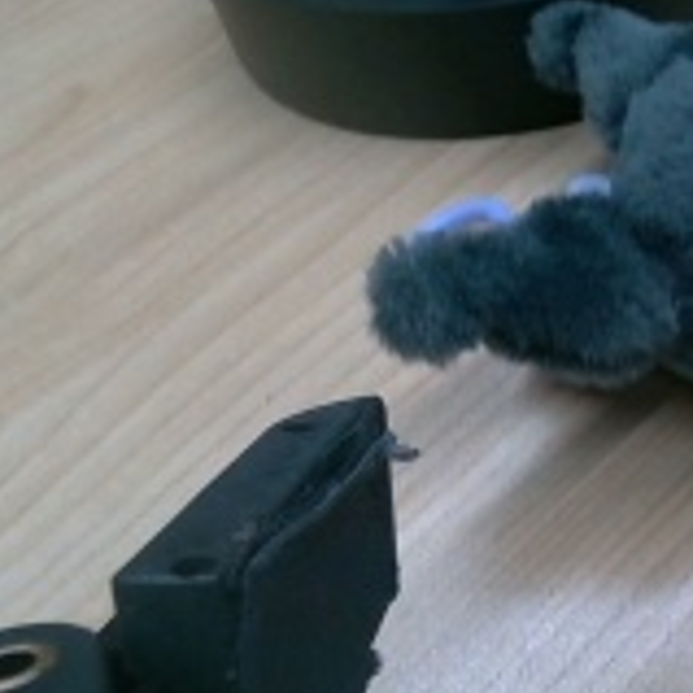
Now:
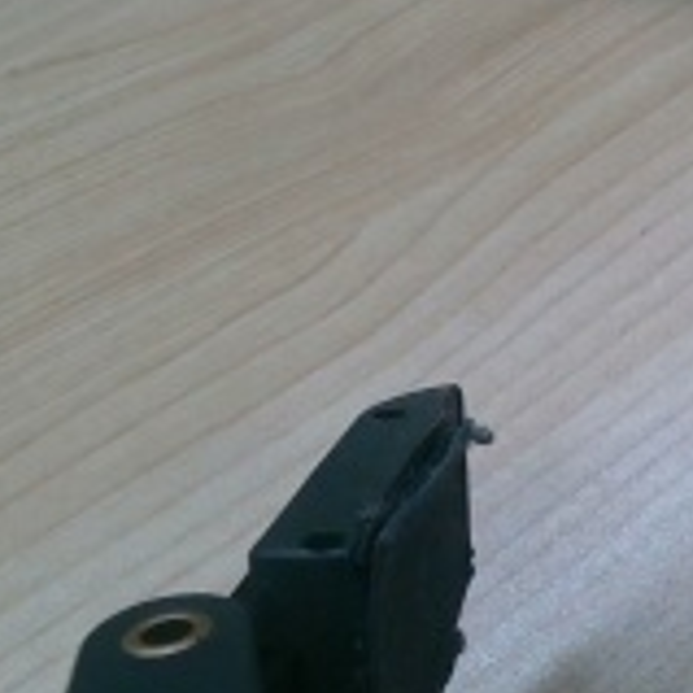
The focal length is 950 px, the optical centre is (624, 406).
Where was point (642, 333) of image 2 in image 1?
hidden
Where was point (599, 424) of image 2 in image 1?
hidden
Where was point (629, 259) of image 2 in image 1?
[253, 428]
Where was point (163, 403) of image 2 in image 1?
out of view
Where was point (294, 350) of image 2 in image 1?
out of view
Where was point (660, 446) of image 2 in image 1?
hidden
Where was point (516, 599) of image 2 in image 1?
out of view
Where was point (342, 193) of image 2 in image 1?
out of view
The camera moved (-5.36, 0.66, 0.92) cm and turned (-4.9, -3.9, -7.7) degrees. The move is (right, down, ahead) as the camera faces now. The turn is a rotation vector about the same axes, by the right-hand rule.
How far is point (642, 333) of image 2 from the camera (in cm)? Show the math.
Same point in image 1: hidden, so can't triangulate
Depth: about 15.1 cm
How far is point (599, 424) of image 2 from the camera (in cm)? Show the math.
Same point in image 1: hidden, so can't triangulate
Depth: about 14.2 cm
